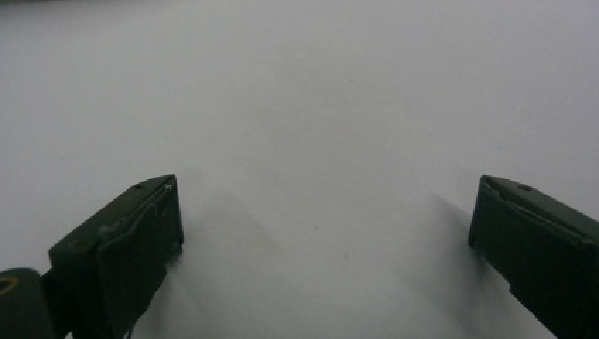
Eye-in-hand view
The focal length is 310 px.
What's the distance from my viewpoint to pixel [492, 325]?
a: 87 mm
b: 47 mm
Answer: a
What's the distance from my viewpoint to pixel [416, 189]?
a: 67 mm
b: 106 mm
Answer: b
What's the distance from my viewpoint to pixel [208, 206]?
a: 60 mm
b: 103 mm
Answer: b
What's the distance from my viewpoint to pixel [153, 67]?
a: 66 mm
b: 132 mm
c: 17 mm
d: 33 mm
Answer: b
What's the distance from my viewpoint to pixel [524, 65]?
a: 14 mm
b: 30 mm
c: 134 mm
d: 64 mm
Answer: c
What's the distance from my viewpoint to pixel [372, 34]?
a: 67 mm
b: 143 mm
Answer: b
From where this photo was taken, how far away is pixel [165, 113]?
a: 120 mm
b: 56 mm
Answer: a
Give the 3D distance separating pixel [524, 65] and pixel [416, 189].
a: 158 mm
b: 84 mm
Answer: b
